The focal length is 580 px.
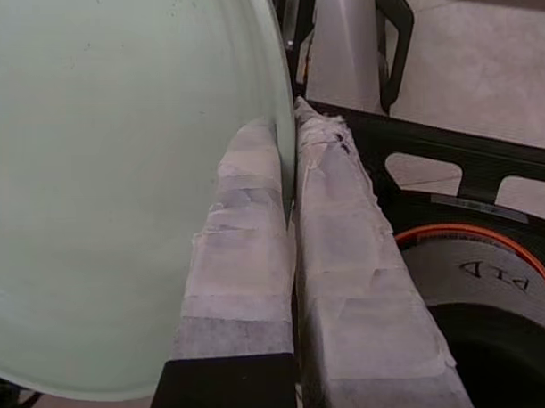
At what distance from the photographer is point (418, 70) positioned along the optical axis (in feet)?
3.176

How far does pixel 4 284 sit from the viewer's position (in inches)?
8.32

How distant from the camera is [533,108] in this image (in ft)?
3.134

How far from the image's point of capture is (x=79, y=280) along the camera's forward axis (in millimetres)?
203

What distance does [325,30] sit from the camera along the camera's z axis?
81.1 centimetres

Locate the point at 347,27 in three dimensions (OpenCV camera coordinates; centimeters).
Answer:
(10.4, -24.7, 79.3)

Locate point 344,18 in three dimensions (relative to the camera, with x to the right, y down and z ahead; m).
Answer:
(0.100, -0.259, 0.789)

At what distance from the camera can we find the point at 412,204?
27.8 cm

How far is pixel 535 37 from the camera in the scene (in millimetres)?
898

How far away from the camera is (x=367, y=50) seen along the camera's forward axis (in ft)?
2.653

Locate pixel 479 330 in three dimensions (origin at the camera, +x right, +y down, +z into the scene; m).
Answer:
(0.072, 0.044, 0.209)

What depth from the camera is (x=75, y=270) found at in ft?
0.668
